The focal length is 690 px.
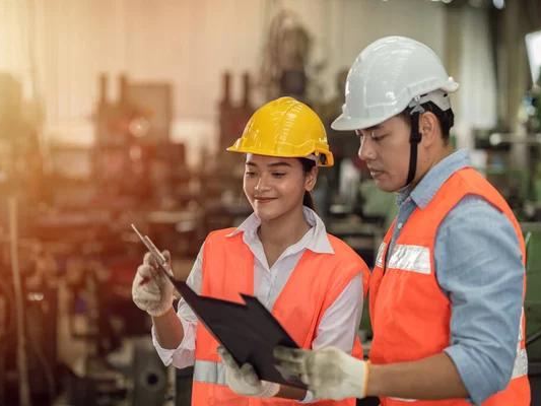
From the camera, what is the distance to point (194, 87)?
43.1 feet

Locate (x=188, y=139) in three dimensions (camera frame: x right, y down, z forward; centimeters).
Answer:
(-156, -121, 1315)

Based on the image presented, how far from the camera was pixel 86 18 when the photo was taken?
12.2 meters

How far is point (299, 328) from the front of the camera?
1710 millimetres

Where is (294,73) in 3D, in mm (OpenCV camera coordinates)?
(196, -1039, 5560)

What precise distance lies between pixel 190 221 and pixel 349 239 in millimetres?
4624

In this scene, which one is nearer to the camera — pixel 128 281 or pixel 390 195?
pixel 390 195

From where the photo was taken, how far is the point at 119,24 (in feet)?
41.0

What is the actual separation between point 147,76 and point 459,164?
11.8m

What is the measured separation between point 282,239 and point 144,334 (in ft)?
13.0

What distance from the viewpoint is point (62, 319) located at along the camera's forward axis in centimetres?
737

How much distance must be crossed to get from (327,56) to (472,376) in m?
12.5

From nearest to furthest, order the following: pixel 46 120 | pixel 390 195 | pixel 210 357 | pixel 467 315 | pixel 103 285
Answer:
pixel 467 315 → pixel 210 357 → pixel 390 195 → pixel 103 285 → pixel 46 120

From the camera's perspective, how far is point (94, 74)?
40.3 feet

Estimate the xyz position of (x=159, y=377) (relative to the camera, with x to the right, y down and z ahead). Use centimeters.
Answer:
(-53, 83, 330)

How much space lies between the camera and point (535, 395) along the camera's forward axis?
261 centimetres

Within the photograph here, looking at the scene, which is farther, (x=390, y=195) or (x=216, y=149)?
(x=216, y=149)

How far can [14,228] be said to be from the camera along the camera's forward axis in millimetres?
4228

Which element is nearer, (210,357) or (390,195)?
(210,357)

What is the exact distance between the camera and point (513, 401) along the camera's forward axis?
1.45 m

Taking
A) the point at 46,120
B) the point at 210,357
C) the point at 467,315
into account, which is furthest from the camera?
the point at 46,120

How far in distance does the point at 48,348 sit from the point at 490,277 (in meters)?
3.57

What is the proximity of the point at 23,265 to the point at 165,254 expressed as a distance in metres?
3.04
